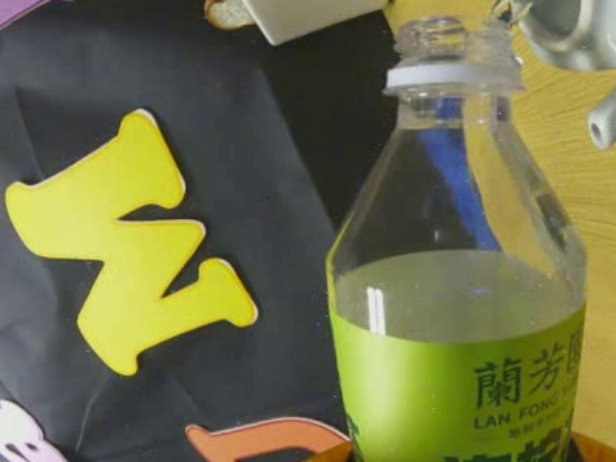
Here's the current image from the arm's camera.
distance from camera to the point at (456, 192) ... 8.8 cm
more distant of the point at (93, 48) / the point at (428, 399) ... the point at (93, 48)
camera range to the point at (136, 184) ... 62.5 cm
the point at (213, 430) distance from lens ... 70.5 cm
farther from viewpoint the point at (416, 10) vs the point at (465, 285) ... the point at (416, 10)
